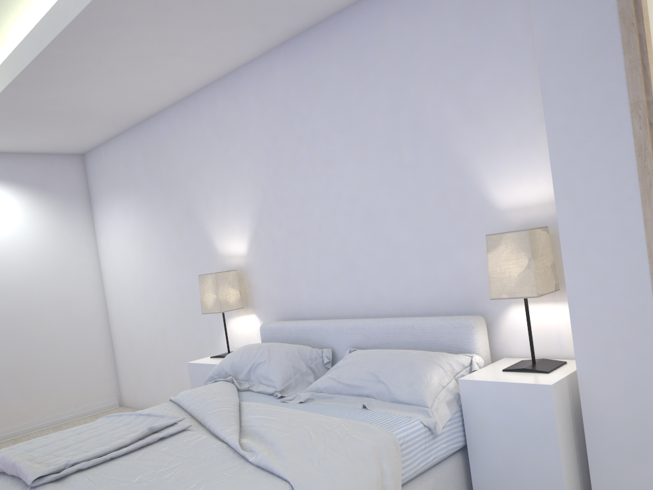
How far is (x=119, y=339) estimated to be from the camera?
5.55 m

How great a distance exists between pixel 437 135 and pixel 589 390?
53.8 inches

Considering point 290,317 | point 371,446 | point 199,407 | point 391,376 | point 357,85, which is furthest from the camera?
point 290,317

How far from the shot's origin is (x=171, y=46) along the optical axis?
11.1ft

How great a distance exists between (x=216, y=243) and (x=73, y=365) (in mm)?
2244

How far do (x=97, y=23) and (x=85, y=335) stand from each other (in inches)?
135

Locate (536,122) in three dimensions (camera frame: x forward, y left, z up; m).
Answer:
(2.52, -0.90, 0.52)

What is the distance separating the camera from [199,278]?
3.98 m

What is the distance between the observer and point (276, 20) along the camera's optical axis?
3.24m

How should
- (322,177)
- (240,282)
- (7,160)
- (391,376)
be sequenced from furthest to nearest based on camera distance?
(7,160), (240,282), (322,177), (391,376)

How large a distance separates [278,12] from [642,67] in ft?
6.13

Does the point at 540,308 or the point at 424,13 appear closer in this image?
the point at 540,308

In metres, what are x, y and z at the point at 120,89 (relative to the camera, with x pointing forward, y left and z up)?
(3.98, 1.40, 1.05)

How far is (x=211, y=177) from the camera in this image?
423cm

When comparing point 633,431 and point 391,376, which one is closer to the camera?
point 633,431

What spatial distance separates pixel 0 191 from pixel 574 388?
194 inches

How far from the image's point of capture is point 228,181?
409cm

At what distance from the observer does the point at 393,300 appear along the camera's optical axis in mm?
3147

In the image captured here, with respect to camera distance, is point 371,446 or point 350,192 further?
point 350,192

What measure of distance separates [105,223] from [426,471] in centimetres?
423

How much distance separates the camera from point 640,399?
2022 millimetres

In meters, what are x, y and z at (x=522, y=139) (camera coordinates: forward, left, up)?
(2.57, -0.86, 0.46)

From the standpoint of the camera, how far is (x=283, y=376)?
3.06m
